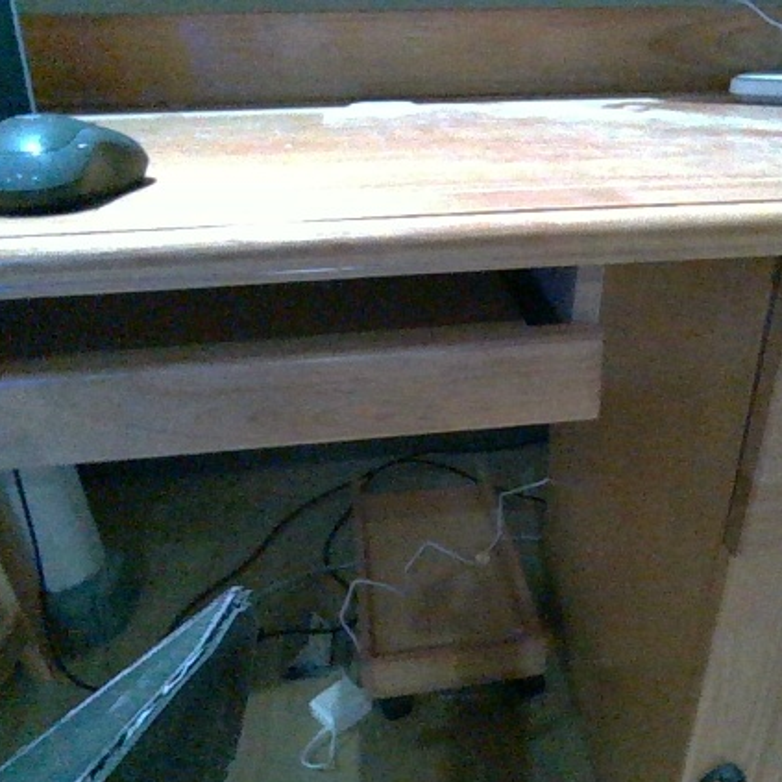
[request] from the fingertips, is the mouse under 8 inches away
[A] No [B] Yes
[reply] A
